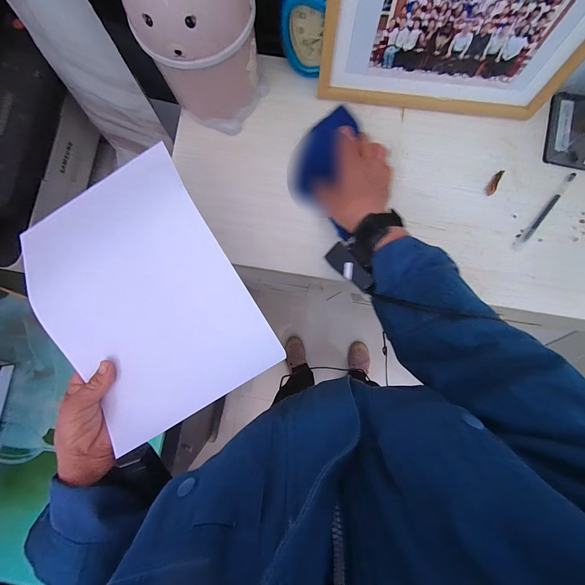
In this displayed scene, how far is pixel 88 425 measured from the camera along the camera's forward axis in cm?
29.1

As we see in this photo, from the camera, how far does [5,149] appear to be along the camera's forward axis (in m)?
0.375

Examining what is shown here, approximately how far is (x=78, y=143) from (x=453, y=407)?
66.4cm

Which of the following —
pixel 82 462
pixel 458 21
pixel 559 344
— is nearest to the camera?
pixel 82 462

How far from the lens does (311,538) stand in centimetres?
13.8

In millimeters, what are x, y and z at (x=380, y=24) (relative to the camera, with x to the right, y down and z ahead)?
(105, -320, 337)

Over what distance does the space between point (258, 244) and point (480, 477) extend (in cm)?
37.1

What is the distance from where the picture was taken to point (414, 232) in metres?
0.413

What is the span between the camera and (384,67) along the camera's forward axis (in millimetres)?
383

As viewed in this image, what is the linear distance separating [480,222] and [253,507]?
1.462 feet

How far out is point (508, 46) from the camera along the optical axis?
0.340 m

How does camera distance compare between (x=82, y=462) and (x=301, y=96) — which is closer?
(x=82, y=462)

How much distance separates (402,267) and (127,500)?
0.366 m

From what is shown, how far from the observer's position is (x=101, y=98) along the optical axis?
1.341 ft

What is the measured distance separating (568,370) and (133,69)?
591 millimetres

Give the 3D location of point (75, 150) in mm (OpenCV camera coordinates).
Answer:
(-377, -247, 490)

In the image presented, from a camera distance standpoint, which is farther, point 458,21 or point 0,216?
point 0,216

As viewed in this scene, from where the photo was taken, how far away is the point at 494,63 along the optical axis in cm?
35.9

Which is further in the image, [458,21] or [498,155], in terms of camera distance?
[498,155]

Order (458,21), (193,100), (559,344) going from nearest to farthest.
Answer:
(458,21) < (193,100) < (559,344)

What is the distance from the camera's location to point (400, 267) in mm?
291

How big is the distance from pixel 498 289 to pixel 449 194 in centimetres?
15.6

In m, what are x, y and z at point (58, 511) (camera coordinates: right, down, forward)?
(-0.228, 0.213, 0.275)
